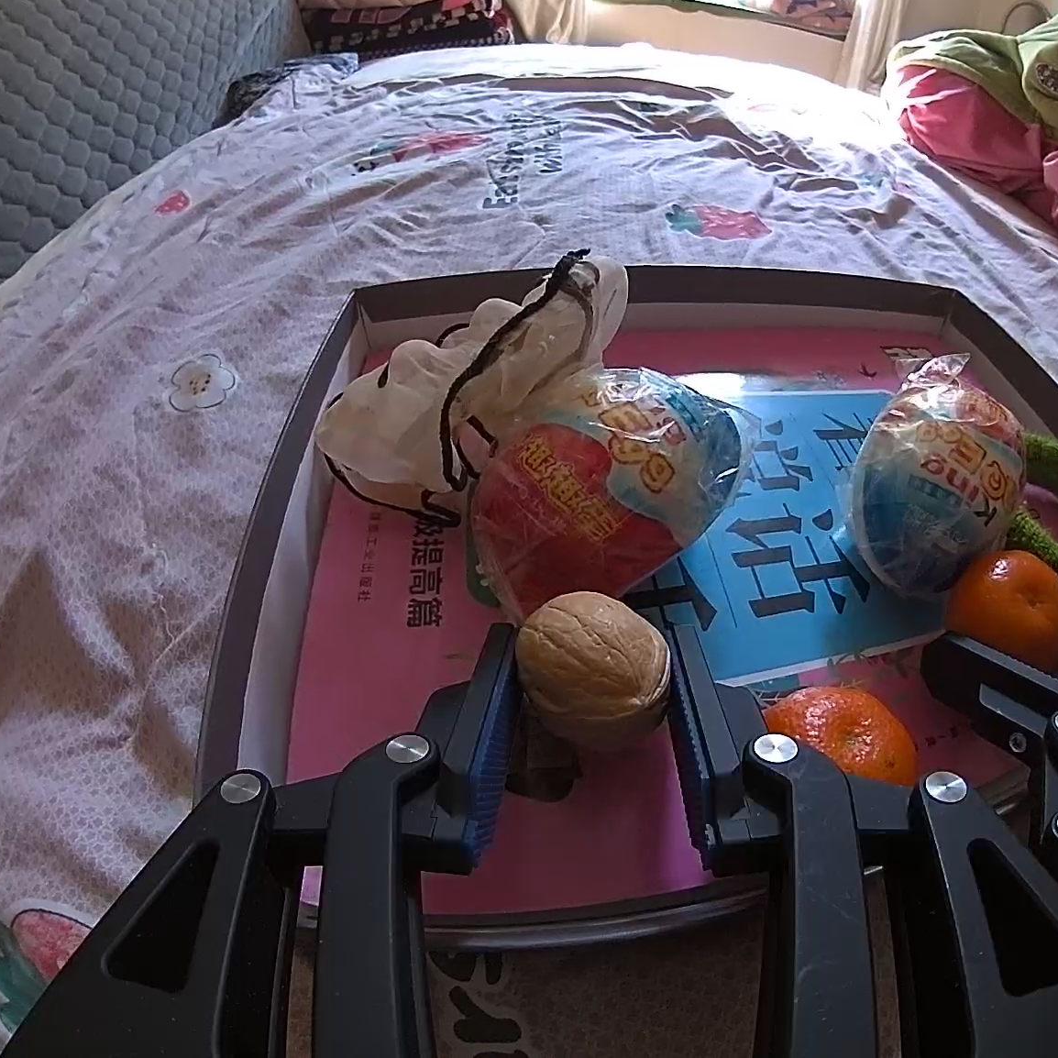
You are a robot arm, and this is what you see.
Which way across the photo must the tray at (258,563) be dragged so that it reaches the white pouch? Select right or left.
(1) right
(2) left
(1) right
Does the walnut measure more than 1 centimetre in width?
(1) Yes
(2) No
(1) Yes
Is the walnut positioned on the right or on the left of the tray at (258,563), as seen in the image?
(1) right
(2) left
(1) right
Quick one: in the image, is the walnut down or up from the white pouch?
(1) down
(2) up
(1) down
